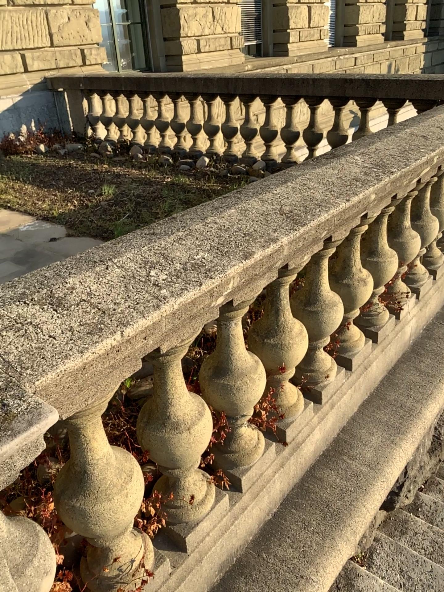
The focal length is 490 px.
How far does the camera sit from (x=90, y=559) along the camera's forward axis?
46.7 inches

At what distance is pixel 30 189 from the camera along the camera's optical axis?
4402mm

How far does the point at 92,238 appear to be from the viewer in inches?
130

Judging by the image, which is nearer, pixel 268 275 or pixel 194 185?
pixel 268 275

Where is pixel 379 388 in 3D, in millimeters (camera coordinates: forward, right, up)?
(2266, 729, -456)

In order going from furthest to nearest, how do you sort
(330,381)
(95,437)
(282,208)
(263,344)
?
(330,381), (263,344), (282,208), (95,437)

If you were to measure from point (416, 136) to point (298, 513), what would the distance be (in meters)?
1.45

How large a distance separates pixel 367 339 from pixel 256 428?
77cm

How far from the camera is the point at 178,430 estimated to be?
1250 mm

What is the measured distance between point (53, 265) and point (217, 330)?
0.54 meters

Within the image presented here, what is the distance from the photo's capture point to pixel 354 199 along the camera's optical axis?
1.42 m

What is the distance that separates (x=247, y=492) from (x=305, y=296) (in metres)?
0.72

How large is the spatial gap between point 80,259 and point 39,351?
0.29 metres

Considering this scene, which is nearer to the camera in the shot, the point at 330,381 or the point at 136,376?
the point at 136,376

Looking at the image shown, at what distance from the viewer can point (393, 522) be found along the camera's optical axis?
8.08 ft

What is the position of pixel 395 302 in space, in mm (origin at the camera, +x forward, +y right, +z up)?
(2375, 842, -65)

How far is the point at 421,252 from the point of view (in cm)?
241

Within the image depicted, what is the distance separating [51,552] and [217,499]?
1.85ft

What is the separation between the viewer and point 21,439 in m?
0.62

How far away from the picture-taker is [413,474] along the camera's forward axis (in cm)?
294

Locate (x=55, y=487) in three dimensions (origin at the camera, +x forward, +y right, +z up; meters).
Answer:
(1.11, -0.37, -0.45)

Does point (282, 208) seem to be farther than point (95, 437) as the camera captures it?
Yes

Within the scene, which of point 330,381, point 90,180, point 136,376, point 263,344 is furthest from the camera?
point 90,180
